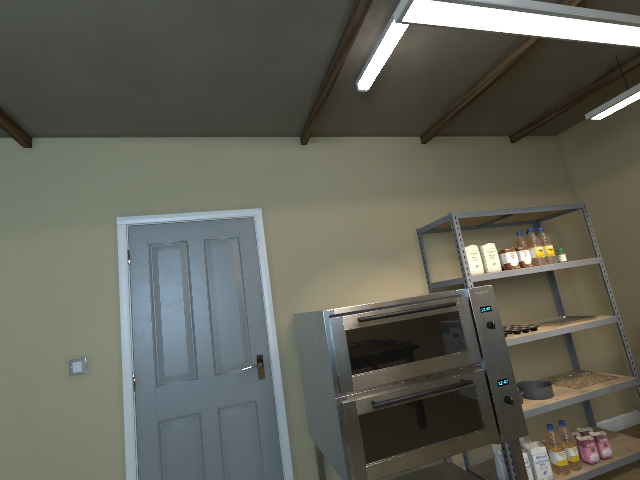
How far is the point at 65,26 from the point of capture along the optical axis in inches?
55.99

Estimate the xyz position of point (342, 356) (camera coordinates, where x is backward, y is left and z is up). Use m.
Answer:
(-1.544, -0.101, -0.523)

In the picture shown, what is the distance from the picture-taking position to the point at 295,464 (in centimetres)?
210.6

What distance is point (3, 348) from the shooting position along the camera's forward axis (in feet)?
6.101

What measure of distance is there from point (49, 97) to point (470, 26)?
206.5cm

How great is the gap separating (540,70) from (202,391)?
115.77 inches

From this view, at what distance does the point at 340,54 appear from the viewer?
1.720 metres

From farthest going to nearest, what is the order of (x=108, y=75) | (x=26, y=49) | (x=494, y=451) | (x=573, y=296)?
(x=573, y=296) → (x=494, y=451) → (x=108, y=75) → (x=26, y=49)

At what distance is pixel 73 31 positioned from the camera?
1450 mm

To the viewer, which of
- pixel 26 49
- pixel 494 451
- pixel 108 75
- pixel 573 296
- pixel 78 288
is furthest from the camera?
pixel 573 296

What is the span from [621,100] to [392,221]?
158.9cm

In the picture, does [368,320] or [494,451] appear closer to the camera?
[368,320]

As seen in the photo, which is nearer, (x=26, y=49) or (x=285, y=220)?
(x=26, y=49)

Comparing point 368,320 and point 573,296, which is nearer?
point 368,320

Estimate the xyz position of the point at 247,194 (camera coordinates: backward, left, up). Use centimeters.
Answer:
(-241.0, 50.8, 31.9)

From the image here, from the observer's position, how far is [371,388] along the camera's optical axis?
1.580 meters

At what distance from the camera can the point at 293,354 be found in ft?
7.377

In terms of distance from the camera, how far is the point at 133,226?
7.121 feet

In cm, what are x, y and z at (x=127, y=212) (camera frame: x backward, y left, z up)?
(-217.8, 122.0, 17.4)

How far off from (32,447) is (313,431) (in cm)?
148.3

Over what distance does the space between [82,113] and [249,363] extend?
1.780 m

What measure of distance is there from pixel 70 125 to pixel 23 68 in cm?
49.5

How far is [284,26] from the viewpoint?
1.587 m
